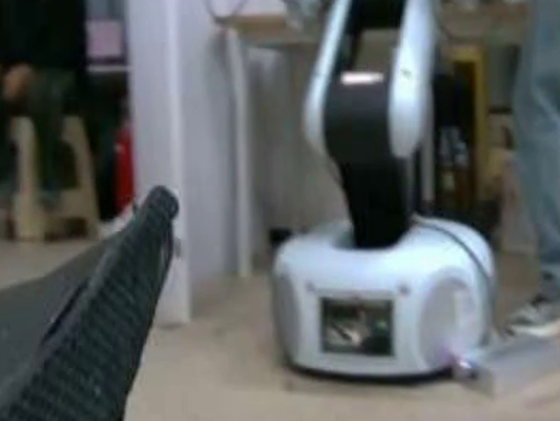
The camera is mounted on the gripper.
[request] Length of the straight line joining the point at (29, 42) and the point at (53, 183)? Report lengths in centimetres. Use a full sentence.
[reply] Going straight from the point at (29, 42) to the point at (53, 183) covers 45.6 centimetres.
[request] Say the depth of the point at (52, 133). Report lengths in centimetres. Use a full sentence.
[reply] From the lens, the point at (52, 133) is about 300.5 centimetres away.
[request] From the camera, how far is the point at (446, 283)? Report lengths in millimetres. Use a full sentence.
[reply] Along the camera's viewing axis, the point at (446, 283) is 1438 millimetres out.
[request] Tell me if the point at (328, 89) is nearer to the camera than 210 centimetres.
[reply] yep
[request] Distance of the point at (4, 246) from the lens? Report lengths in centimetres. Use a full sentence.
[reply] From the lens, the point at (4, 246) is about 308.0 centimetres away.
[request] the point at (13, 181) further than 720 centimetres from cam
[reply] nope
